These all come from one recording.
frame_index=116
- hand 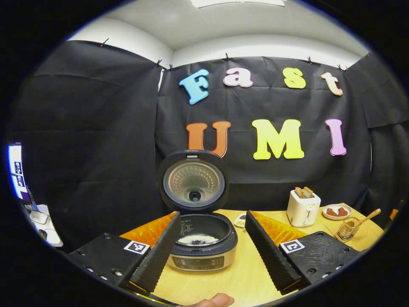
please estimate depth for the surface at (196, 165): From the look of it, the surface at (196, 165) is 0.365 metres from the camera.
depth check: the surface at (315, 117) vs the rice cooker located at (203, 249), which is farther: When the surface at (315, 117) and the rice cooker located at (203, 249) are compared by camera distance, the farther is the surface at (315, 117).
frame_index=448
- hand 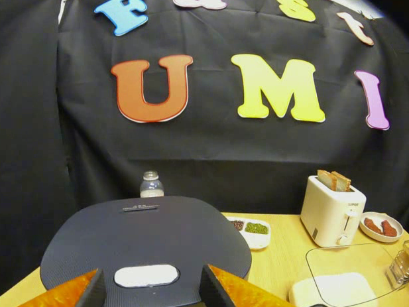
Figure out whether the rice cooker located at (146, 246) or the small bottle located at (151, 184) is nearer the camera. Of the small bottle located at (151, 184) and the rice cooker located at (146, 246), nearest the camera position is the rice cooker.
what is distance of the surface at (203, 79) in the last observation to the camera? The estimated depth of the surface at (203, 79) in the last observation from the camera is 0.734 metres.
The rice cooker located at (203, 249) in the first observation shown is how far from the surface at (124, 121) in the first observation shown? The estimated distance from the rice cooker located at (203, 249) in the first observation shown to the surface at (124, 121) in the first observation shown is 0.929 metres.
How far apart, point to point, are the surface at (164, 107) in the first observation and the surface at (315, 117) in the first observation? The Euclidean distance from the surface at (164, 107) in the first observation to the surface at (315, 117) in the first observation measures 1.146 metres.
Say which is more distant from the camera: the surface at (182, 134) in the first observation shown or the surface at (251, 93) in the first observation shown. Ranking the surface at (182, 134) in the first observation shown and the surface at (251, 93) in the first observation shown by depth, the farther comes out as the surface at (182, 134) in the first observation shown.
